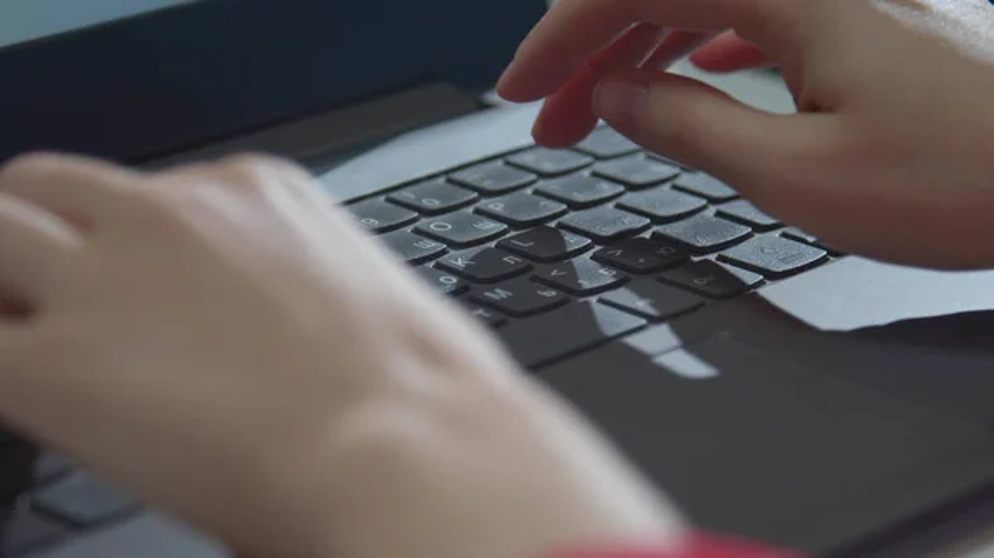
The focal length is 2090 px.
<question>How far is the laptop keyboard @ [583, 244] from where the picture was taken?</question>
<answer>45.2 centimetres</answer>
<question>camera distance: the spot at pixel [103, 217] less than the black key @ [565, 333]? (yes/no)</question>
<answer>Yes</answer>
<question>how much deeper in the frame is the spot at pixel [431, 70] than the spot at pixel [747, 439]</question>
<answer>17.7 centimetres</answer>
